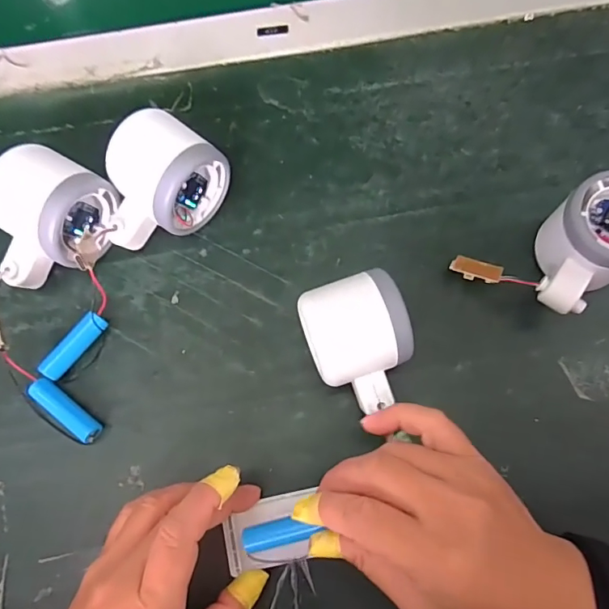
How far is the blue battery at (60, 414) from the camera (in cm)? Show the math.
Opposite edges: (30, 383), (95, 439)
Actual size ≈ 5.4 cm
Apparent size = √((95 − 30)² + (439 − 383)²) = 86 px
Focal length ≈ 470 px
Depth = focal length × actual size / apparent size = 470 × 5.4 / 86 = 29.5 cm
